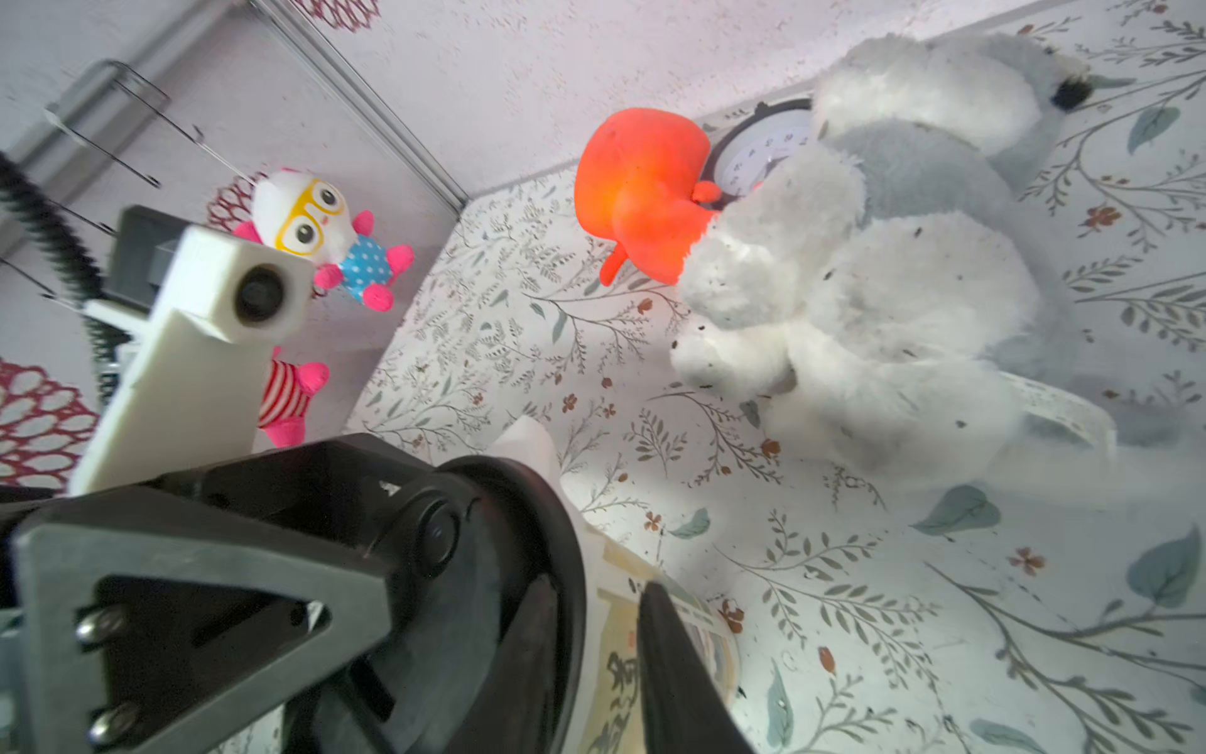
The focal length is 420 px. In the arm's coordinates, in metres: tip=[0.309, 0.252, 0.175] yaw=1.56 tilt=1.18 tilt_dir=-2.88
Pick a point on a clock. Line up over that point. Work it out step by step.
Clock: pixel (761, 156)
Spot straight below the gripper: (616, 614)
Error right in the image ≈ 0.067 m
Error up in the image ≈ 0.329 m
Image right, in the arm's axes = (cos(yaw), sin(yaw)) = (cos(1.56), sin(1.56)) = (0.011, 1.000)
Image up, in the arm's axes = (-sin(yaw), cos(yaw)) = (-1.000, 0.011)
Move = error right × image right + error up × image up = 0.067 × (0.011, 1.000) + 0.329 × (-1.000, 0.011) = (-0.328, 0.071) m
Target = tip + move = (0.309, 0.252) + (-0.328, 0.071) = (-0.019, 0.323) m
Length of the move = √((-0.328)² + 0.071²) = 0.336 m
Lined up already (within 0.02 m)? 0.336 ≥ 0.02, so no
